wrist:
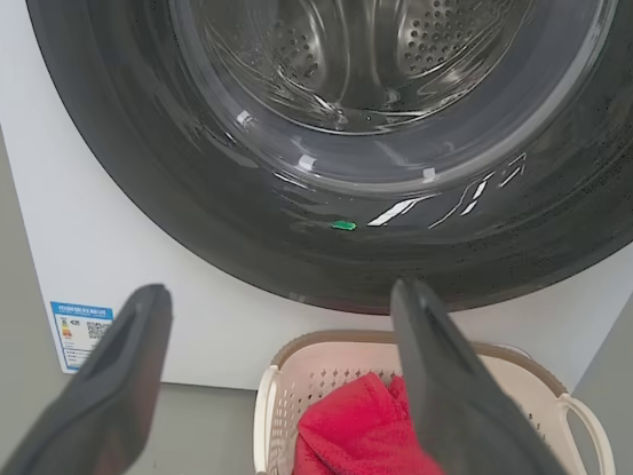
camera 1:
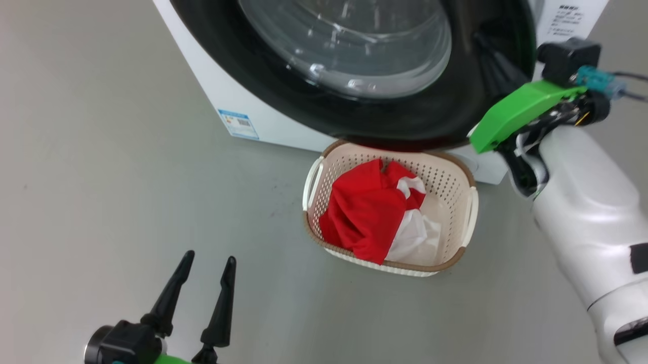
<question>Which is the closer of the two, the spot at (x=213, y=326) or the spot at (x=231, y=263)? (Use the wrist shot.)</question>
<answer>The spot at (x=231, y=263)</answer>
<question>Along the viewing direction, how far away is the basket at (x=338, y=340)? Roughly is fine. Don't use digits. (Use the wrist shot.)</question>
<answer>Sixty-one centimetres</answer>
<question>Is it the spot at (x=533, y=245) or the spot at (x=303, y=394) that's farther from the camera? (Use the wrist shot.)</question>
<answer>The spot at (x=303, y=394)</answer>
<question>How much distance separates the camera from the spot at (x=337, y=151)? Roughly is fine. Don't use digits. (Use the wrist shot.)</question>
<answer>Fifty-two centimetres</answer>
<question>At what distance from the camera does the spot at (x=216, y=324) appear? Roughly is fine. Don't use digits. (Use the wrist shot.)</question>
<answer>Sixty-two centimetres</answer>
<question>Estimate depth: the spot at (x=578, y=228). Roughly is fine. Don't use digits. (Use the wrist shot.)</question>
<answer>Forty-nine centimetres</answer>
